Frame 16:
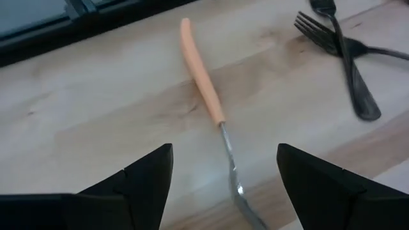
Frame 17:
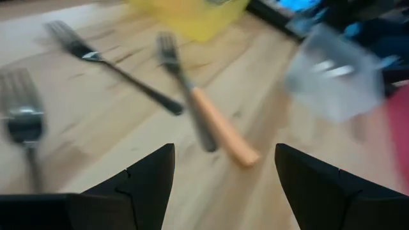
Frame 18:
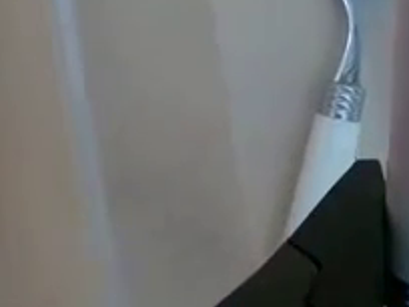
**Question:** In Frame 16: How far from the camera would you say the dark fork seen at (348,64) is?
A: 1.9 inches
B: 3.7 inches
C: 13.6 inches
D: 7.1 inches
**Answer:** D: 7.1 inches

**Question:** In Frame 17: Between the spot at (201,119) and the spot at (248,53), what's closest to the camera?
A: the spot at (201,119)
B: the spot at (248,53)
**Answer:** A: the spot at (201,119)

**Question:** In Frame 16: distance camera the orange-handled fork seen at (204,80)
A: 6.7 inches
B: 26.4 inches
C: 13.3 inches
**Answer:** A: 6.7 inches

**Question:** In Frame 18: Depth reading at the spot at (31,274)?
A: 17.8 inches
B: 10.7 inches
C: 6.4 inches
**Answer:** C: 6.4 inches

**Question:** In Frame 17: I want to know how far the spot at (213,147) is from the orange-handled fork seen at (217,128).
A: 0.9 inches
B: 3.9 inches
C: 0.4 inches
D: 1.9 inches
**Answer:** A: 0.9 inches

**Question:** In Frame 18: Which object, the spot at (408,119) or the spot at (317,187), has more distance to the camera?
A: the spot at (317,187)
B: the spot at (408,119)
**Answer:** A: the spot at (317,187)

